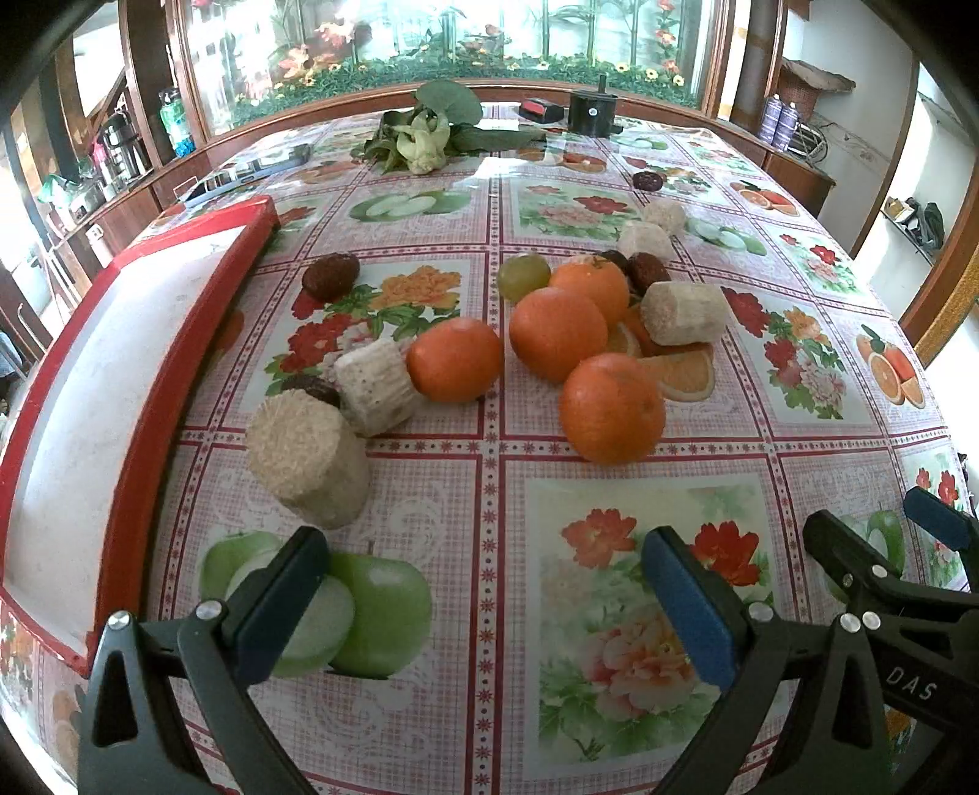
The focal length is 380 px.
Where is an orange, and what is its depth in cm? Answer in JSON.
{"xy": [613, 412], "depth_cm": 10.6}
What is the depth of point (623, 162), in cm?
30.0
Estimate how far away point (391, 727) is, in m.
0.080
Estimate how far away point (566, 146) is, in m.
0.318
